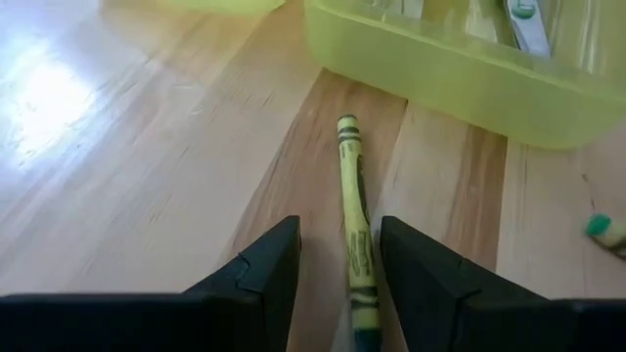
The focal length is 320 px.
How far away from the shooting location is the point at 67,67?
0.13m

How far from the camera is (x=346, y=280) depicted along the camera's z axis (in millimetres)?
95

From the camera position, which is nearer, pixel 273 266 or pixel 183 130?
pixel 273 266

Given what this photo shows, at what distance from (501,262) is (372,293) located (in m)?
0.04

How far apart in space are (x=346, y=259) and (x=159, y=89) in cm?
9.8

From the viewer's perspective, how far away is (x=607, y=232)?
0.10m

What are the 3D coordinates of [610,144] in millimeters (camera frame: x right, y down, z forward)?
(109, -13, 115)

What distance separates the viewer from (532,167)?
112mm

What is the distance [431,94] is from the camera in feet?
0.39

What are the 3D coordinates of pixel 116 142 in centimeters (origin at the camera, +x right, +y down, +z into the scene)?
(-7.2, -1.3, 11.5)

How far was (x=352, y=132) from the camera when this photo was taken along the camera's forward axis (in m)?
0.11

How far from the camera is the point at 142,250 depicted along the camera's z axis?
0.10 meters

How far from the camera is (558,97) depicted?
3.99 inches

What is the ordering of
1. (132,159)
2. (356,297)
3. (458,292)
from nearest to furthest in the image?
(458,292), (356,297), (132,159)

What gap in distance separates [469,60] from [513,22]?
0.05 meters

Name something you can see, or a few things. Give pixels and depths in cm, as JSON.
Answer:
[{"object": "yellow-green crayon", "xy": [354, 221], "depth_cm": 9.9}]

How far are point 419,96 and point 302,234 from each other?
0.07 meters

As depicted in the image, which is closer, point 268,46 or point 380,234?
point 380,234
